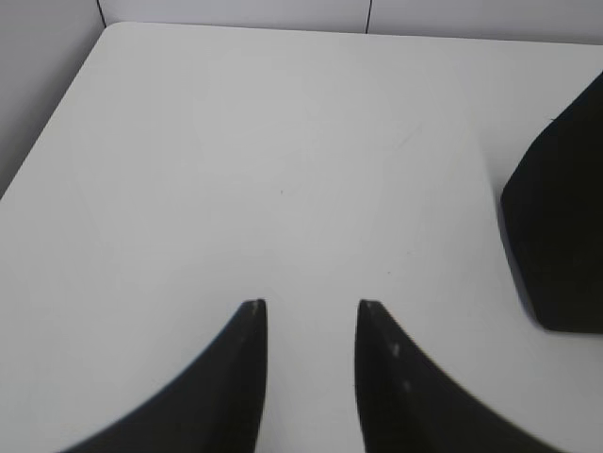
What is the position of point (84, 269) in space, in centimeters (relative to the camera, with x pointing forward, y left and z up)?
(35.3, 16.7, -4.2)

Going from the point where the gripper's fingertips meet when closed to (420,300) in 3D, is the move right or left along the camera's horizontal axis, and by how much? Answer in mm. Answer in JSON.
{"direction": "right", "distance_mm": 86}

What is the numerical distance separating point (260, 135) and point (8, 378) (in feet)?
0.973

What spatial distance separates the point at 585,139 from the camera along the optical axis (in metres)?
0.310

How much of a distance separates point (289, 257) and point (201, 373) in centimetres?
28.9

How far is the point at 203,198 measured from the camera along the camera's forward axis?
1.348ft

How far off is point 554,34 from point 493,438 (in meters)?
0.750

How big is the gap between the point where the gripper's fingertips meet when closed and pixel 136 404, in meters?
0.217

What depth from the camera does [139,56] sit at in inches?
22.50

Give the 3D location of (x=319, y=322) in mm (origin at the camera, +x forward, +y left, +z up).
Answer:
(334, -11, -78)

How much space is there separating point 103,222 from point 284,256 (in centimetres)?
15.4

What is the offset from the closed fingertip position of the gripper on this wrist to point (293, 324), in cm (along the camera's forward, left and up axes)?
(21.1, 1.0, -4.7)

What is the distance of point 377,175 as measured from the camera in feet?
1.463

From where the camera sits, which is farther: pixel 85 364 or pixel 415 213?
pixel 415 213

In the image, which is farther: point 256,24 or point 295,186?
point 256,24

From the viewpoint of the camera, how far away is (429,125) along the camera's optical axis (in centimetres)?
50.7

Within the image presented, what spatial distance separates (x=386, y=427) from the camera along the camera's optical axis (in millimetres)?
82

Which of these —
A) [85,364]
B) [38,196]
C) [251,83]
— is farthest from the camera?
[251,83]

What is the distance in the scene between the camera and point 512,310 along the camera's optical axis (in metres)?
0.350

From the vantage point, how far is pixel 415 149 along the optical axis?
47.7 centimetres

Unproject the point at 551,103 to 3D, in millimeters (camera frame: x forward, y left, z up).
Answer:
(550, -292, 130)

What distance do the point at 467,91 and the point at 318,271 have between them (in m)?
0.331

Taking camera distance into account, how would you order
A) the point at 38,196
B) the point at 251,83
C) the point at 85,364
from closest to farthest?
the point at 85,364 → the point at 38,196 → the point at 251,83

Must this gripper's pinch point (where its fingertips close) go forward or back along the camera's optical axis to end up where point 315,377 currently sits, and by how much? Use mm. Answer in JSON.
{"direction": "forward", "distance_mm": 186}

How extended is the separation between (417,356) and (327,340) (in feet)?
0.796

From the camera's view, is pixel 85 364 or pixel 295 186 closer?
pixel 85 364

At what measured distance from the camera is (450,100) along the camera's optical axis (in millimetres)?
543
